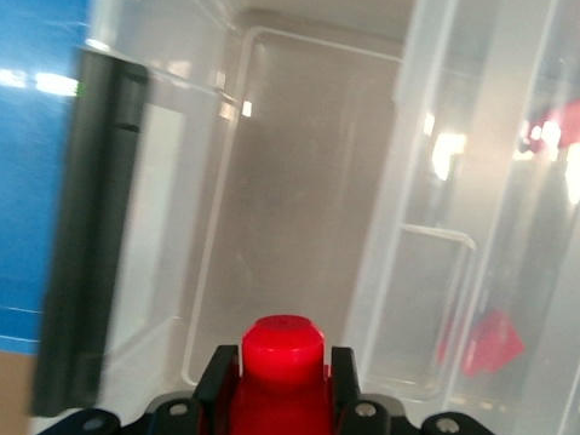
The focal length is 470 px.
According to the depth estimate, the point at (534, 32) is 30 cm from the camera.
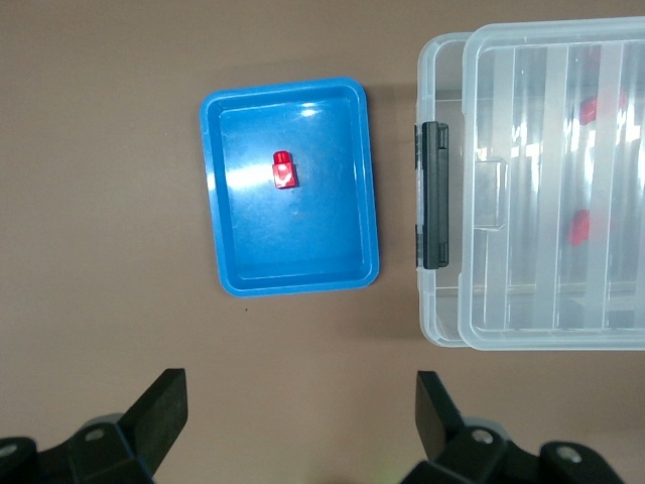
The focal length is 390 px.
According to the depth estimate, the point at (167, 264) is 67 cm from the camera.
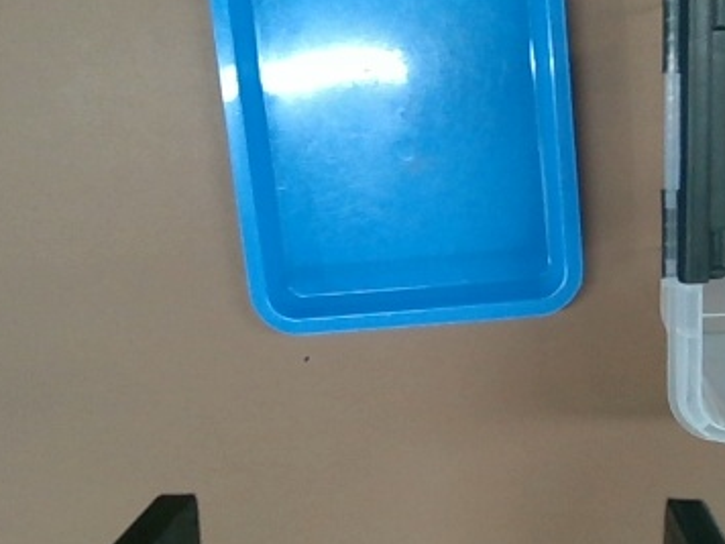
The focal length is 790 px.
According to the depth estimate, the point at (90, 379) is 71 cm from the camera.
